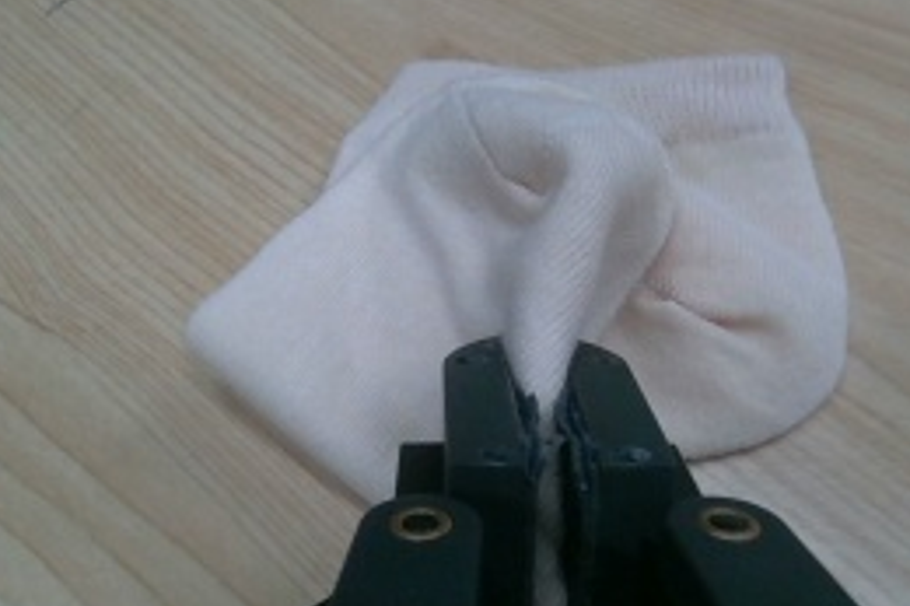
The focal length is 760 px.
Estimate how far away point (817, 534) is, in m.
0.104
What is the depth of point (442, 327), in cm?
9.7
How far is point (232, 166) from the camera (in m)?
0.151
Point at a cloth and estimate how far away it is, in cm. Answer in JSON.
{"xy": [558, 208], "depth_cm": 9.1}
